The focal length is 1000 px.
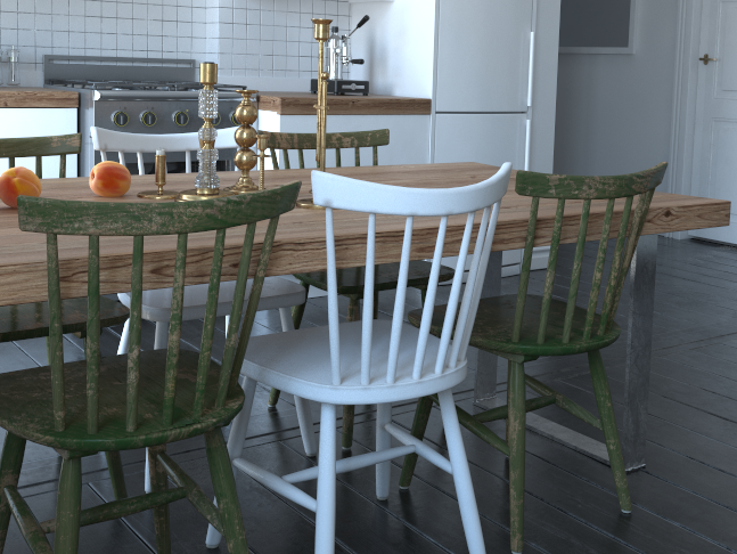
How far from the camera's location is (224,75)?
469 centimetres

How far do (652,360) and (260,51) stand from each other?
2.37 metres

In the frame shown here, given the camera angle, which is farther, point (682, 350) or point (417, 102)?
point (417, 102)

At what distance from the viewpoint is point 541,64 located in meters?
4.95

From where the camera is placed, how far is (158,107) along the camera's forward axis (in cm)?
401

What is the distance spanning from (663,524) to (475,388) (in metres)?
0.87

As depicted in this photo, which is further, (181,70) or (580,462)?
(181,70)

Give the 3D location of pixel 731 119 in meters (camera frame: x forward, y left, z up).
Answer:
(5.85, -2.18, 0.94)

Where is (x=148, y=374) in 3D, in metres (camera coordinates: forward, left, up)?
(1.91, 0.40, -0.18)

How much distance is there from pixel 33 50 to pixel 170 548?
9.36ft

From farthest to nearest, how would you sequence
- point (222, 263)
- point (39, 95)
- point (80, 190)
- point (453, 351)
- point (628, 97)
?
1. point (628, 97)
2. point (39, 95)
3. point (80, 190)
4. point (453, 351)
5. point (222, 263)

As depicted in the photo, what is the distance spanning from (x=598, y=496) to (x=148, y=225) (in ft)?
4.77

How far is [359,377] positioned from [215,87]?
256cm

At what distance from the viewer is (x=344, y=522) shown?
92.0 inches

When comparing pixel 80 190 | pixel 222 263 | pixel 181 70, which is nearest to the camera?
pixel 222 263

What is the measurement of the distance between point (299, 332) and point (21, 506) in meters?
0.66

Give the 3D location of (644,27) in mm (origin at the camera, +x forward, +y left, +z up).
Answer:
(6250, -1775, 1598)

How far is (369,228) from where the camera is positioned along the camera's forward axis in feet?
5.77

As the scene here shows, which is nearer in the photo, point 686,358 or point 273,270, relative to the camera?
point 273,270

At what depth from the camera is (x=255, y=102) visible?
4.24 metres

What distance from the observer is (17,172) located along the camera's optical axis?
2.04m

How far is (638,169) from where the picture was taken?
6.43 meters

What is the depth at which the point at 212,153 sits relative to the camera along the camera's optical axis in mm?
2201
